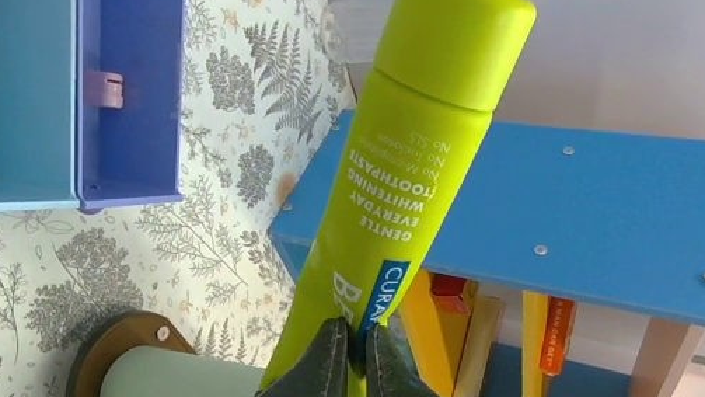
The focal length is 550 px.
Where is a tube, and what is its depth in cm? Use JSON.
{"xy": [454, 34], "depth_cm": 10.9}
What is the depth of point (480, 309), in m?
0.87
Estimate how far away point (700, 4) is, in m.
0.48
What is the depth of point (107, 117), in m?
0.36
